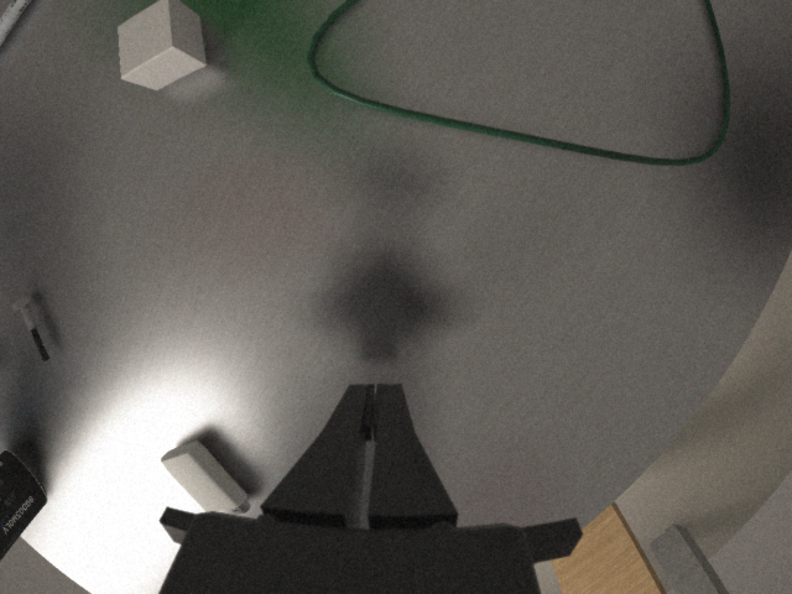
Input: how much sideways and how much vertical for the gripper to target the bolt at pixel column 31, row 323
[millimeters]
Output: Left: 197 millimeters / up: 18 millimeters.
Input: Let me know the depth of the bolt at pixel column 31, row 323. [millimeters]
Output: 128 millimeters.
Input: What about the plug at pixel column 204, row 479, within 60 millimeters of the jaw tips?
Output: No.
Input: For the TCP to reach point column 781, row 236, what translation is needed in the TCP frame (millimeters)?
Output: Right: 235 millimeters / up: 67 millimeters / forward: 23 millimeters.
